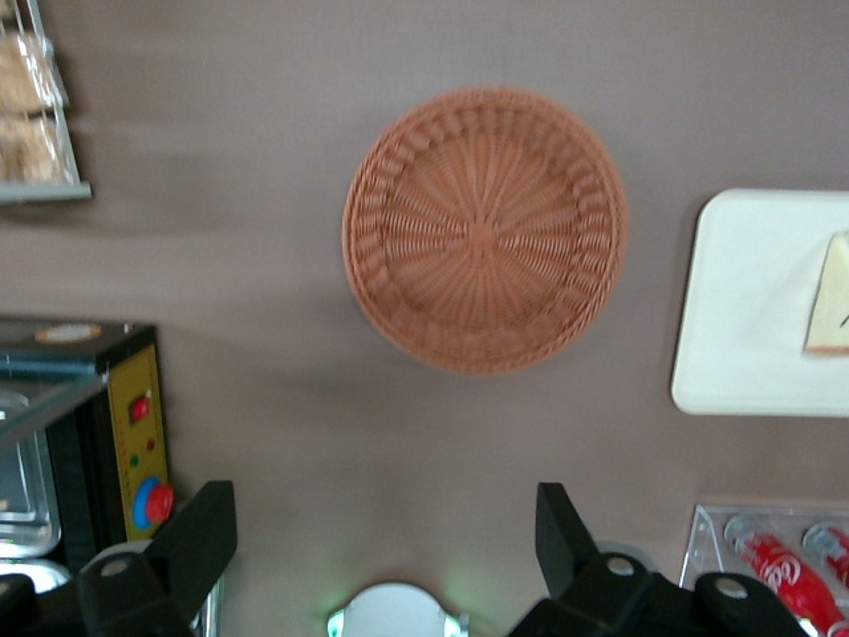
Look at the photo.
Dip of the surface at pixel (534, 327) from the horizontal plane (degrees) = 47°
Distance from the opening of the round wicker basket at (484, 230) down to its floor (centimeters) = 4.5 centimetres
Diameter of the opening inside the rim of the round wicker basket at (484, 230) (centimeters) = 27.4 centimetres
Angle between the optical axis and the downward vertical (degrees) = 15°
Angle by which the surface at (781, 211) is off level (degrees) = 1°
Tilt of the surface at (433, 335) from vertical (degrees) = 38°
